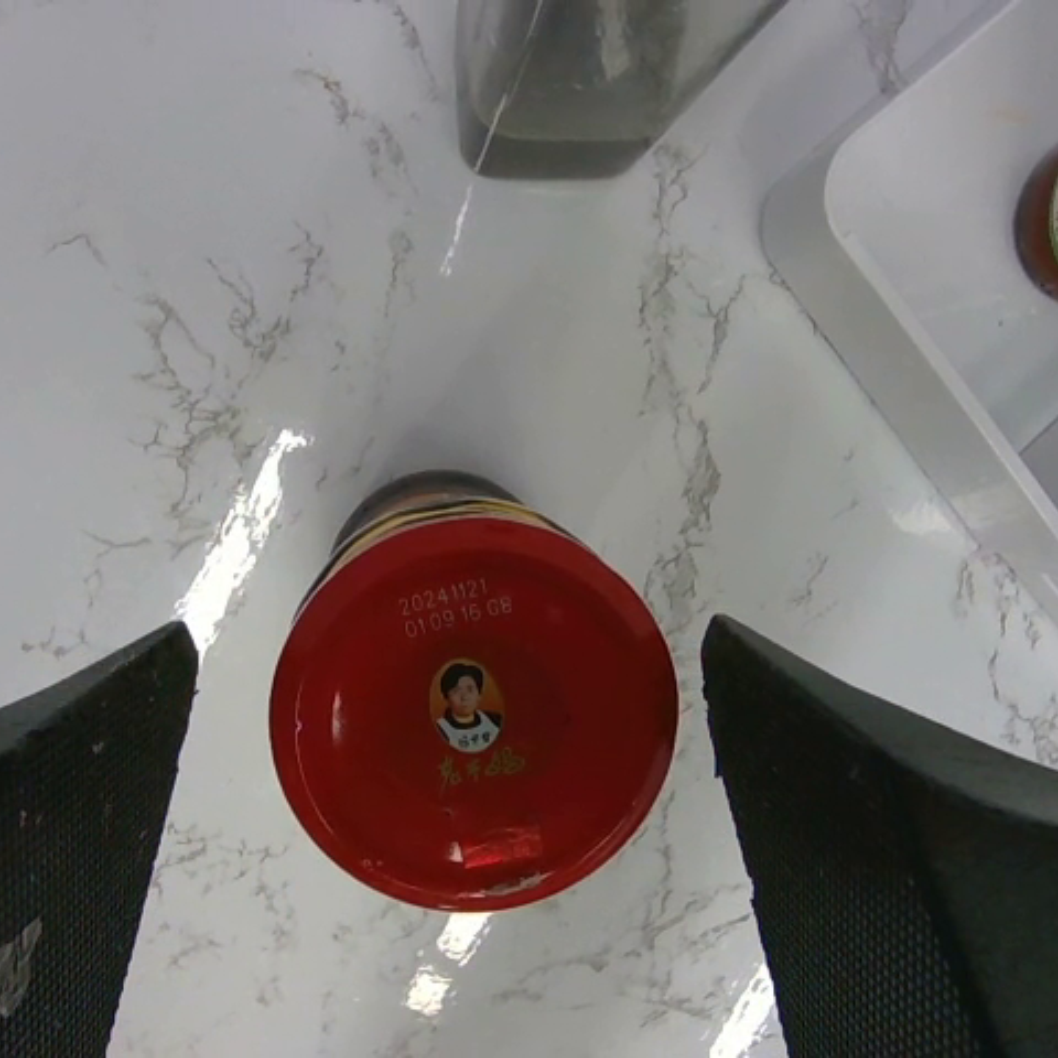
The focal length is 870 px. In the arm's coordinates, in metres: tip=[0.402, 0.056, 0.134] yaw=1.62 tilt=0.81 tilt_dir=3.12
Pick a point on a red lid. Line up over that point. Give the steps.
Red lid: pixel (472, 704)
Where the gripper would land: (443, 640)
Gap right in the image ~ 0.004 m
Gap up in the image ~ -0.007 m
Image right, in the arm's axes = (cos(yaw), sin(yaw)) = (cos(1.62), sin(1.62)) = (-0.049, 0.999)
Image up, in the arm's axes = (-sin(yaw), cos(yaw)) = (-0.999, -0.049)
Move = gap right * image right + gap up * image up = 0.004 * (-0.049, 0.999) + (-0.007) * (-0.999, -0.049) = (0.007, 0.004) m
Target = tip + move = (0.402, 0.056) + (0.007, 0.004) = (0.409, 0.060) m
Length of the move = sqrt(0.007**2 + 0.004**2) = 0.008 m
Already lined up (within 0.02 m)? 0.008 < 0.02, so yes
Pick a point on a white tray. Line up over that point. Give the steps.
White tray: pixel (1010, 391)
Where the gripper would land: (443, 640)
Gap right in the image ~ 0.187 m
Gap up in the image ~ 0.053 m
Image right, in the arm's axes = (cos(yaw), sin(yaw)) = (cos(1.62), sin(1.62)) = (-0.049, 0.999)
Image up, in the arm's axes = (-sin(yaw), cos(yaw)) = (-0.999, -0.049)
Move = gap right * image right + gap up * image up = 0.187 * (-0.049, 0.999) + 0.053 * (-0.999, -0.049) = (-0.062, 0.184) m
Target = tip + move = (0.402, 0.056) + (-0.062, 0.184) = (0.340, 0.240) m
Length of the move = sqrt((-0.062)**2 + 0.184**2) = 0.194 m
Already lined up (within 0.02 m)? 0.194 >= 0.02, so no
